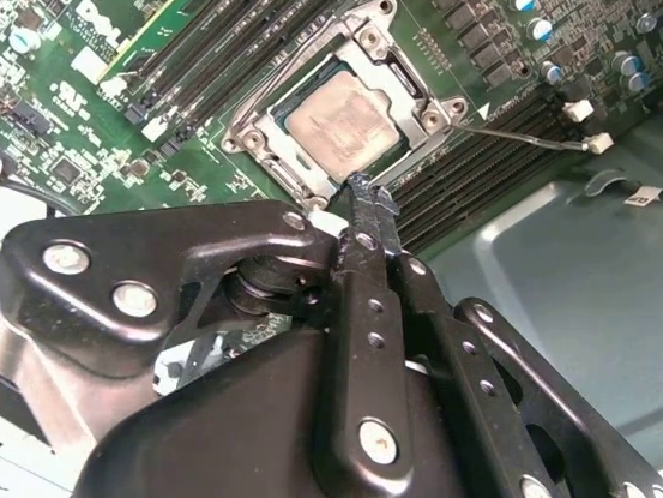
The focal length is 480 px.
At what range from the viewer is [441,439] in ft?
0.255

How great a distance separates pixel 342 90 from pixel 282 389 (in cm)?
16.4

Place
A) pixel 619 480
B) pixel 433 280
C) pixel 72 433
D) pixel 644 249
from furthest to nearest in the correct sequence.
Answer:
pixel 644 249 > pixel 433 280 > pixel 619 480 > pixel 72 433

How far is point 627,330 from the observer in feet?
0.551

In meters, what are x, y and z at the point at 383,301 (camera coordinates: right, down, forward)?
(0.010, 0.010, 0.095)

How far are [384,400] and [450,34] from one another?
18.0 centimetres

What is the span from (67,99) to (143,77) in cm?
4.2

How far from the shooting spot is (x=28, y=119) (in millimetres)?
222

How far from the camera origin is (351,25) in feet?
0.651

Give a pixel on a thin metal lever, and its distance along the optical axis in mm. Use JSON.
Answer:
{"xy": [528, 138], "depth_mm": 225}

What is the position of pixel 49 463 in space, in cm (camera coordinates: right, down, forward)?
(-14.1, 10.7, 23.6)

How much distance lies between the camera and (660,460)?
0.432 ft

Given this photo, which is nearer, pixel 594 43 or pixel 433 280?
pixel 433 280

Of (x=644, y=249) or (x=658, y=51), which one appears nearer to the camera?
(x=644, y=249)

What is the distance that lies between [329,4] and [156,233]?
15.0 cm

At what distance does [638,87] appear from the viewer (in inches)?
8.15

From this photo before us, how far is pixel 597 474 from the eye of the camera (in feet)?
0.279

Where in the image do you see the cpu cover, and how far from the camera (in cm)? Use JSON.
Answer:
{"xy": [415, 82], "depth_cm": 21.1}

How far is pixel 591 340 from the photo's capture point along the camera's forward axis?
17.5 cm
